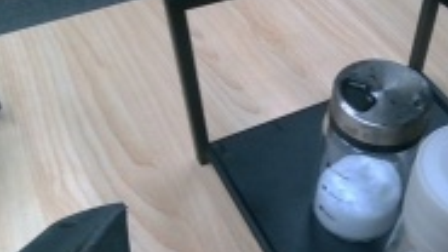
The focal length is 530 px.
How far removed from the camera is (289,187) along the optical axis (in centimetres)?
37.3

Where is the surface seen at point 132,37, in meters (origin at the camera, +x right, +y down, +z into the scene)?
(-0.085, -0.082, 0.535)

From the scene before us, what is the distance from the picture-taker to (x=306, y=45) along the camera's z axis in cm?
51.3

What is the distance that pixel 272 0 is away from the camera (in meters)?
0.57

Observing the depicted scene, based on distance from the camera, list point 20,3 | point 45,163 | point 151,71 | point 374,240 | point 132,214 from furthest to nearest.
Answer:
1. point 20,3
2. point 151,71
3. point 45,163
4. point 132,214
5. point 374,240

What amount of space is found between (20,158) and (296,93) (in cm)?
22.7

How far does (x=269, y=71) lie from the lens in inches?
19.23

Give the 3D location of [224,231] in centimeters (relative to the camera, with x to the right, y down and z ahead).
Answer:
(0.1, 7.4, 36.6)

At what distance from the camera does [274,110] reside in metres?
0.45

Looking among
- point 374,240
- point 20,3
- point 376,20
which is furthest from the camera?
point 20,3

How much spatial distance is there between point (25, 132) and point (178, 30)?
189 millimetres

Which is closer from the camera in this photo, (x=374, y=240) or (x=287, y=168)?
(x=374, y=240)

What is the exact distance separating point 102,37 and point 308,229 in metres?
0.30

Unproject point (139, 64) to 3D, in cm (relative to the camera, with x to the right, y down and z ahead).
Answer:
(-7.4, -5.4, 50.6)

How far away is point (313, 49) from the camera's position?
50.8cm

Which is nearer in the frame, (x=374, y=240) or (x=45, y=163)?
(x=374, y=240)

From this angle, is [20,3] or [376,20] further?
[20,3]

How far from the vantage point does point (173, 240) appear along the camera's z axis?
36.4cm

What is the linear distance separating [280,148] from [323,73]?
0.374 ft

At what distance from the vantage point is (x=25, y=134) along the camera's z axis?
45.0 centimetres

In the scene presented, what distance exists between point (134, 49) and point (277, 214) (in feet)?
0.79

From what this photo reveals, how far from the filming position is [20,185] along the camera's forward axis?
41.1 cm

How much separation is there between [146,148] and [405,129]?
0.737ft
